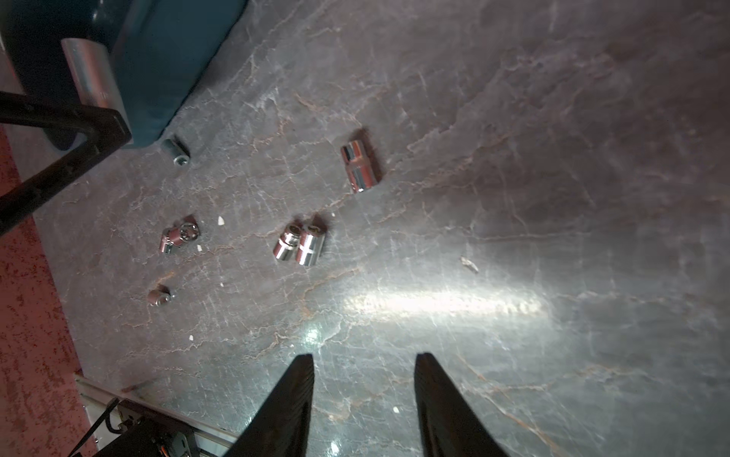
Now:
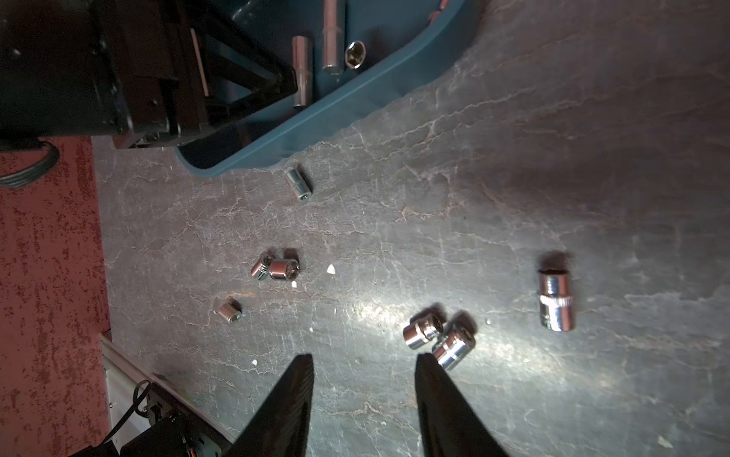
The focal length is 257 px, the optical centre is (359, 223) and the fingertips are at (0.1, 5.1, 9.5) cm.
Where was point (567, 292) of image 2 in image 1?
[359, 153]
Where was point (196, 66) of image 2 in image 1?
out of view
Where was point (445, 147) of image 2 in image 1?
[265, 74]
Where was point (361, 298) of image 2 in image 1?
[247, 236]
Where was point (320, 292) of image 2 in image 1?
[218, 246]
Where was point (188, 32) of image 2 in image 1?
out of view
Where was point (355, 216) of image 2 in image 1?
[224, 164]
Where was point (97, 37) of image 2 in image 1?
out of view
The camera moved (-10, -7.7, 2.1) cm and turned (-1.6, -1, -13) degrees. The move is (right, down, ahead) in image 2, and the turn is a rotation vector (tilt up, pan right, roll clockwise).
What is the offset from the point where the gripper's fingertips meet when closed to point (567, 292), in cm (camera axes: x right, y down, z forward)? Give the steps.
In image 1: (359, 153)
Lens distortion: small
With the camera's turn undone = (359, 153) rotated by (1.6, 1, 13) degrees = (380, 148)
Shift in x = 380 − 567 = -187 px
Pixels from centre = 380 − 359 = 21 px
Depth = (focal length × move right − pixels from centre × move ahead) / shift = (257 × (-10) − 21 × 2.1) / (-187) = (-2570 − 44.1) / (-187) = -2614.1 / (-187) = 14.0 cm
Right of the camera ≈ 11.4 cm
Down from the camera ≈ 3.5 cm
Offset = (right, down, depth) − fingertips = (11.4, 3.5, 14.0) − (0.1, 5.1, 9.5) = (11.3, -1.6, 4.5) cm
Is that point where the fingertips would close? no
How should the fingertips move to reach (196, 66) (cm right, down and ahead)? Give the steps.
In image 1: out of view, so can't triangulate
Depth ≈ 12.0 cm
Right of the camera ≈ -7.6 cm
Down from the camera ≈ -6.9 cm
Offset = (right, down, depth) − fingertips = (-7.6, -6.9, 12.0) − (0.1, 5.1, 9.5) = (-7.7, -12.0, 2.5) cm
Is that point where the fingertips would close? no
